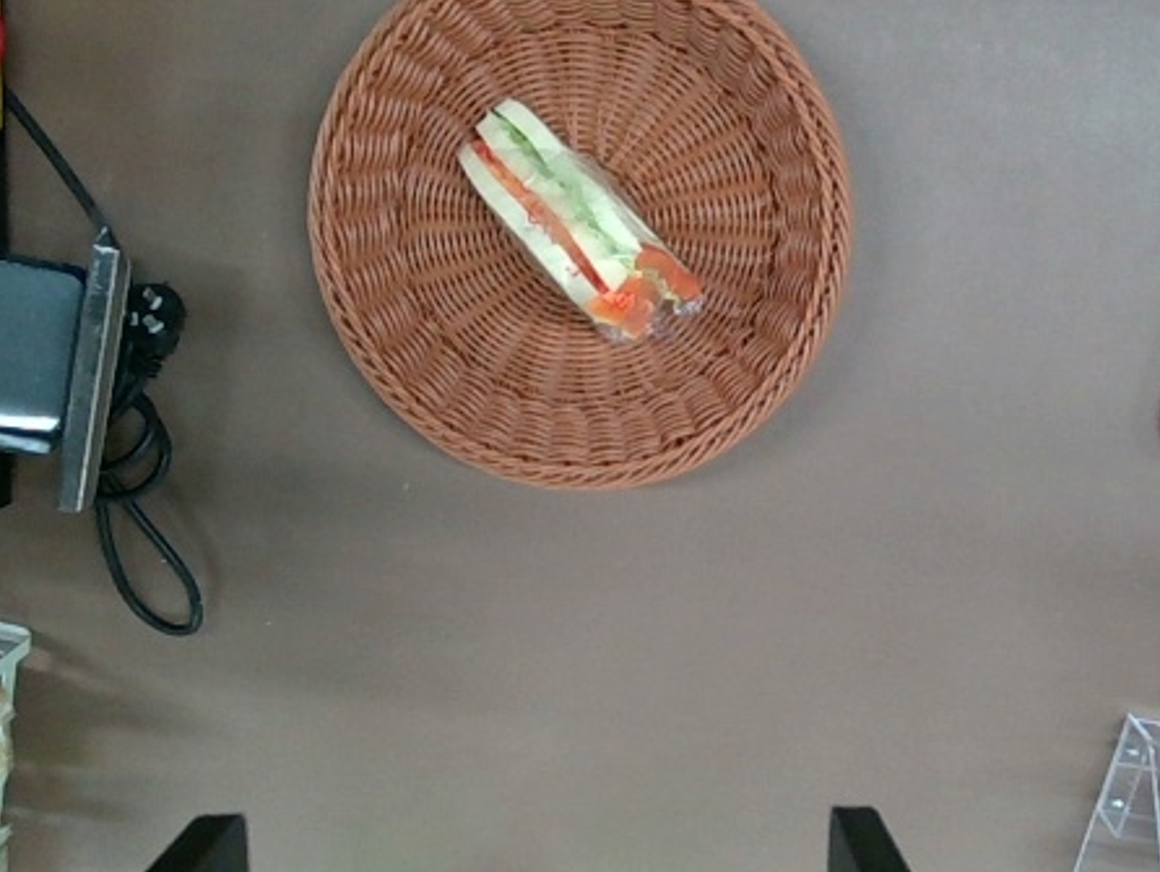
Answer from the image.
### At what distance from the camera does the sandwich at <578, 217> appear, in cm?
The z-distance from the camera to the sandwich at <578, 217> is 54.2 cm.

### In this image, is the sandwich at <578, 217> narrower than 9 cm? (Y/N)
Y

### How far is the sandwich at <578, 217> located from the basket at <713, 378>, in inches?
In the real scene, the sandwich at <578, 217> and the basket at <713, 378> are separated by 4.9 in, point to point.

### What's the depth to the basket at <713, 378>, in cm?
Seen from the camera, the basket at <713, 378> lies at a depth of 59.9 cm.

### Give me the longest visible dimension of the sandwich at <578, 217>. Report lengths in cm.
The real-world length of the sandwich at <578, 217> comes to approximately 15.0 cm.

